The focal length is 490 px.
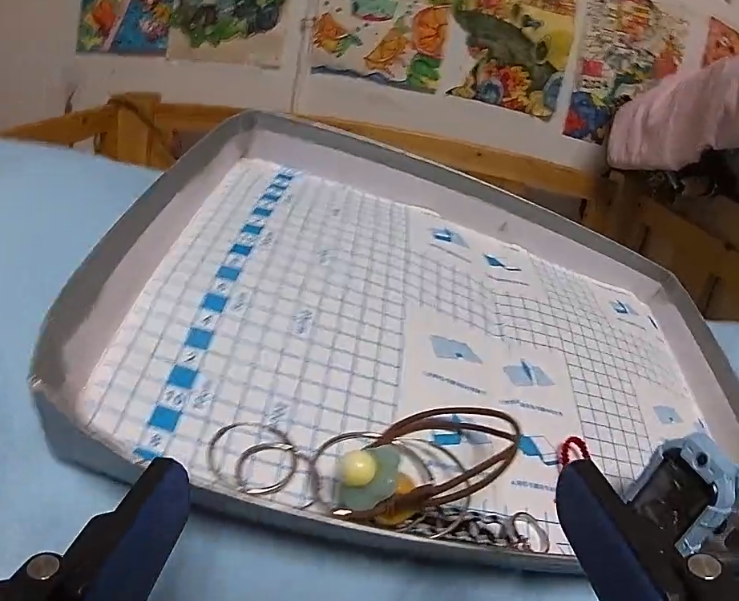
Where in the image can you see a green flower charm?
(361, 477)

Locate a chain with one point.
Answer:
(462,529)

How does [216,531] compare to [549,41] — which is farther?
[549,41]

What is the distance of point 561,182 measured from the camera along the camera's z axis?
0.96 metres

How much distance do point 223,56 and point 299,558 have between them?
1007mm

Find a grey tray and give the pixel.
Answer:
(109, 284)

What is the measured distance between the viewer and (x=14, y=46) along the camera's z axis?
864 millimetres

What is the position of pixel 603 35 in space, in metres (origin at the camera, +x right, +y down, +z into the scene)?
(0.492, -0.570, 0.854)

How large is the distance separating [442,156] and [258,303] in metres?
0.81

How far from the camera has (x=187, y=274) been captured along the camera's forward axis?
0.21 m

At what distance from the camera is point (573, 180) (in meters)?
0.96

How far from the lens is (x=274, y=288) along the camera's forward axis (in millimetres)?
220

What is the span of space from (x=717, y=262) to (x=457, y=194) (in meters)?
0.58

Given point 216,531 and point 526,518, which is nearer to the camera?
point 216,531

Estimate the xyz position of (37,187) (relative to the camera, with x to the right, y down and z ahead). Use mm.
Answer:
(-170, -61, 208)

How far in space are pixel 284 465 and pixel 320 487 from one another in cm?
1.4

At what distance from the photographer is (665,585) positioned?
60 mm

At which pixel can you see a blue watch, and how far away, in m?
(686,493), 0.151 m

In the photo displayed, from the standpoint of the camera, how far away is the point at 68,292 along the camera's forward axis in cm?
14.5

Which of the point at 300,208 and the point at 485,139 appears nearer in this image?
the point at 300,208

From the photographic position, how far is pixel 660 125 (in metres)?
0.73
